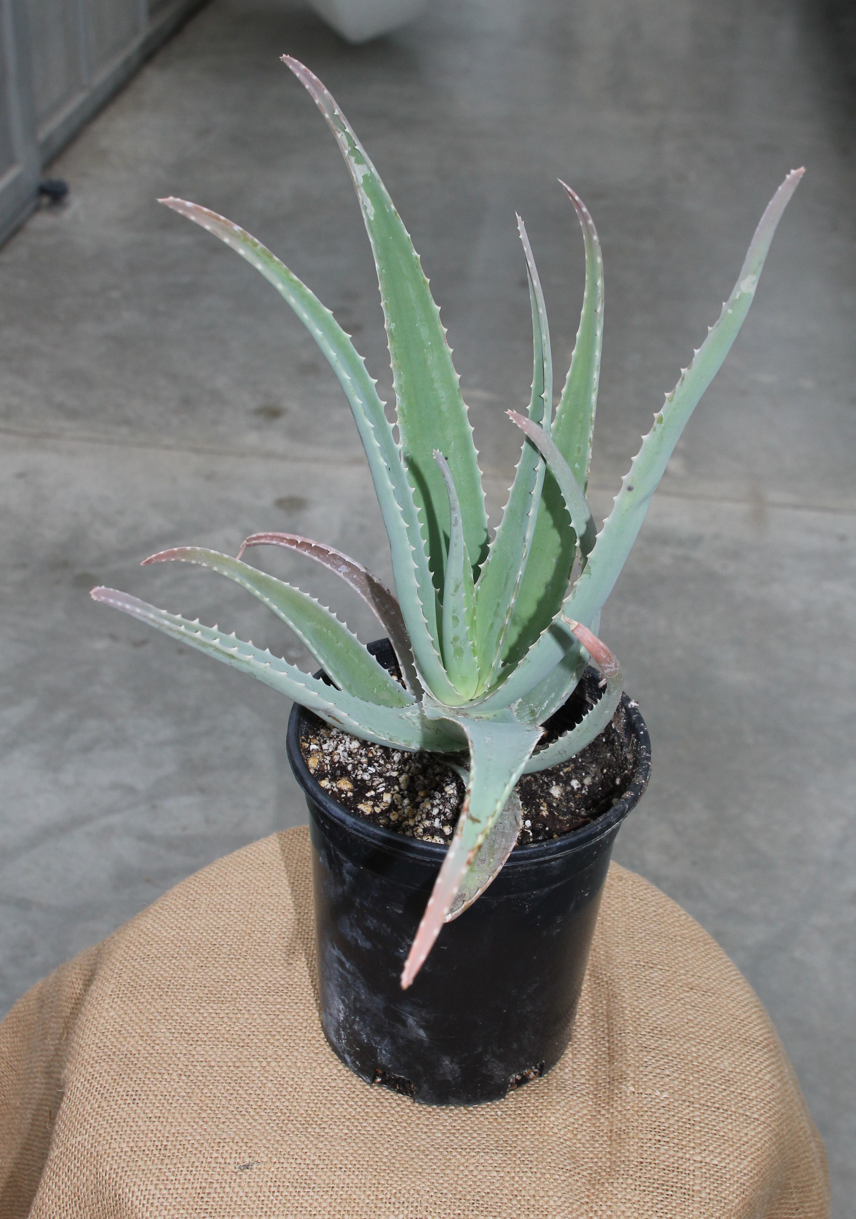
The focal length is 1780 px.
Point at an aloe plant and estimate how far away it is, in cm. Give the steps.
Position in the image: (443, 546)
Edge pixels: (406, 985), (567, 188)
Span in pixels = sqrt((567 - 406)^2 + (985 - 188)^2) = 813 px
Real span: about 38.2 cm
Depth = focal length * real span / span in pixels = 1780 * 38.2 / 813 = 83.6 cm
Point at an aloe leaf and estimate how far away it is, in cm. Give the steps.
Position in the image: (648, 466)
Edge pixels: (509, 703), (801, 169)
Span in pixels = sqrt((801 - 509)^2 + (703 - 169)^2) = 609 px
Real span: about 26.2 cm
Depth = focal length * real span / span in pixels = 1780 * 26.2 / 609 = 76.6 cm
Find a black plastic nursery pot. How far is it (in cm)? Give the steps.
Position in the image: (471, 959)
Edge pixels: (332, 1047), (650, 758)
Span in pixels = sqrt((650 - 332)^2 + (1047 - 758)^2) = 430 px
Real span: about 21.3 cm
Depth = focal length * real span / span in pixels = 1780 * 21.3 / 430 = 88.2 cm
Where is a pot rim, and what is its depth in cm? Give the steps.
Position in the image: (435, 847)
Edge pixels: (304, 793), (637, 804)
Span in pixels = sqrt((637 - 304)^2 + (804 - 793)^2) = 333 px
Real span: about 15.5 cm
Depth = focal length * real span / span in pixels = 1780 * 15.5 / 333 = 82.9 cm
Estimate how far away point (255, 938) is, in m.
1.027
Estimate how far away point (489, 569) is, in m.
0.872
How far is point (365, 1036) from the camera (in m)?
0.912
